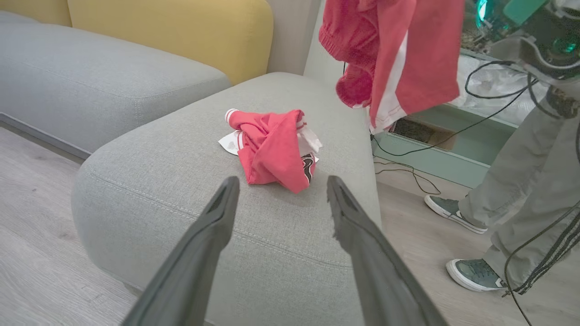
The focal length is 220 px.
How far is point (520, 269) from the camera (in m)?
0.621
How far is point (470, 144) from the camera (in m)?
1.281
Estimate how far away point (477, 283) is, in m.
0.675
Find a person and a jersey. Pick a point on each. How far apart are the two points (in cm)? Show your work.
Person: pixel (521, 180), depth ≈ 71.0 cm
Jersey: pixel (271, 149), depth ≈ 30.8 cm
Difference in the image plane ≈ 81.9 cm
Depth difference = 71.0 - 30.8 = 40.2 cm
Straight-line distance = √(difference in the image plane² + depth difference²) = √(81.9² + 40.2²) = 91.2 cm
